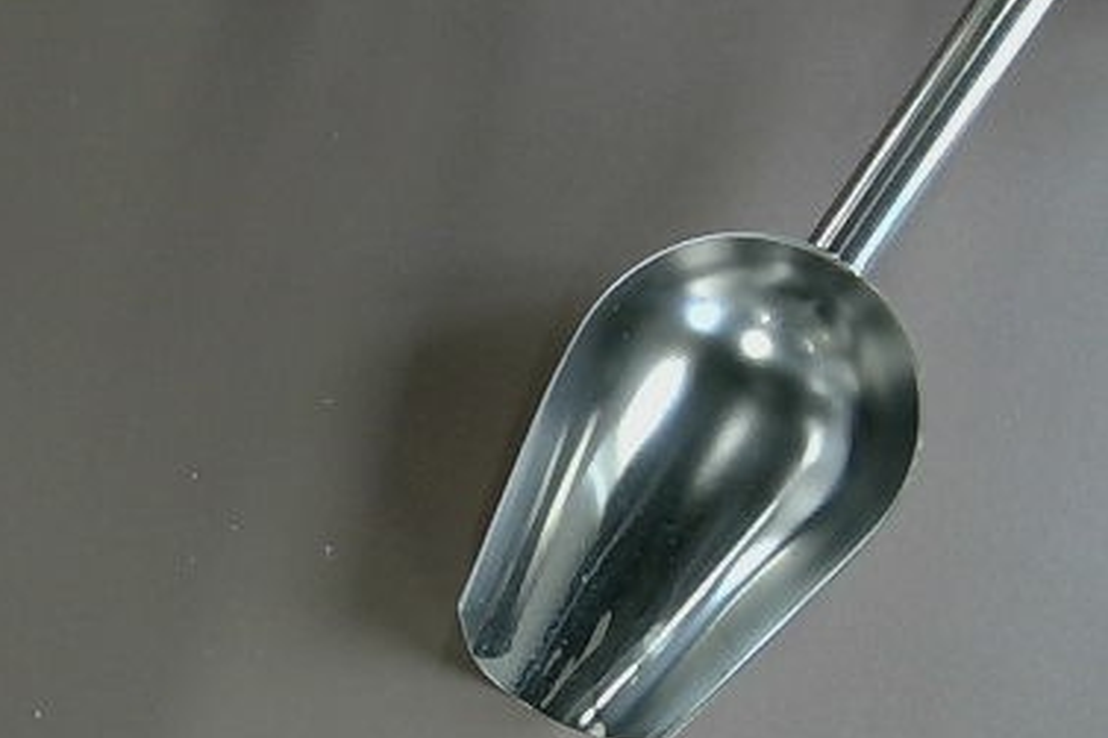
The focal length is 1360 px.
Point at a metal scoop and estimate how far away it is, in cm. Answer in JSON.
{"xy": [721, 442], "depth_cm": 37.5}
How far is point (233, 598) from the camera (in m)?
0.386
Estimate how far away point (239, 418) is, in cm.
38.8
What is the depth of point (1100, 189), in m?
0.410
